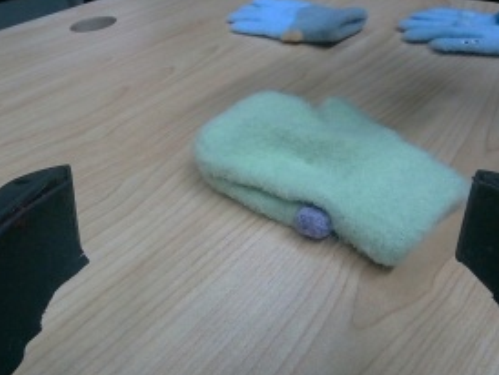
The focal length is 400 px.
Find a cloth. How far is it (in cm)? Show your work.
Position in the image: (288, 155)
Endpoints: (218, 115), (435, 223)
Span in the image = √((435 − 218)² + (223 − 115)²) = 242 px
Physical span ≈ 10.8 cm
Depth = focal length × physical span ÷ span in the image = 400 × 10.8 ÷ 242 = 17.9 cm
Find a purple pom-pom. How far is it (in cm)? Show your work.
Position in the image: (312, 219)
Endpoints: (295, 222), (330, 222)
Span in the image = 330 − 295 = 35 px
Physical span ≈ 1.4 cm
Depth = focal length × physical span ÷ span in the image = 400 × 1.4 ÷ 35 = 16.0 cm
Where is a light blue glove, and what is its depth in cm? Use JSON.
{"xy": [288, 19], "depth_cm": 34.9}
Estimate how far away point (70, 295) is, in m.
0.154
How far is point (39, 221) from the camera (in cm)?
7.6
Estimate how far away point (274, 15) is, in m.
0.364
